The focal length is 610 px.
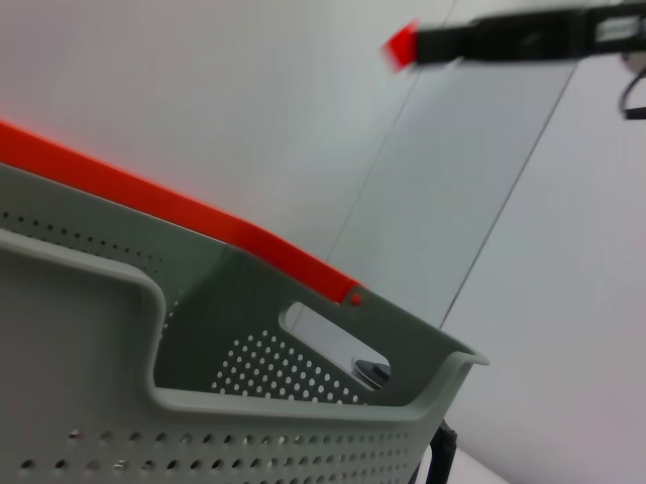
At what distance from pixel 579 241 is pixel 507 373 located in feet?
0.712

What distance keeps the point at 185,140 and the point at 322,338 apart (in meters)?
0.333

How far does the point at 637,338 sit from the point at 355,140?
0.492m

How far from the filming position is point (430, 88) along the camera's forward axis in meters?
0.670

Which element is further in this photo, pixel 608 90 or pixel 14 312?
pixel 608 90

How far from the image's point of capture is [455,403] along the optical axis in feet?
3.094

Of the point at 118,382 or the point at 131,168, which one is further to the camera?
the point at 131,168

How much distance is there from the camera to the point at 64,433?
17.6 centimetres

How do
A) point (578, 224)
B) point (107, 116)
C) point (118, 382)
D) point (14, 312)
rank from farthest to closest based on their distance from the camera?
1. point (578, 224)
2. point (107, 116)
3. point (118, 382)
4. point (14, 312)

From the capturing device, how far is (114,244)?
1.473ft

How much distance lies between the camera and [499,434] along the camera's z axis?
35.50 inches

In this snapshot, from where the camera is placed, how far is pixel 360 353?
2.555 ft

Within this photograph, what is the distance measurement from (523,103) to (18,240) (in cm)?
80.2

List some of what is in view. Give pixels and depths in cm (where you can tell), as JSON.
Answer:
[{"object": "red block", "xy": [403, 46]}, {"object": "bin", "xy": [253, 402], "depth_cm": 22.4}]

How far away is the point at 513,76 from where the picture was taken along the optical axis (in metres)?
0.788

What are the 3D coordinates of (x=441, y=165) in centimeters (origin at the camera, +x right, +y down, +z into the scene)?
(15.4, -9.8, 75.7)

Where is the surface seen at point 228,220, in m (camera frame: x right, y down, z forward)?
(-0.073, -0.021, 0.509)

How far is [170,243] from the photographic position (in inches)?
18.83
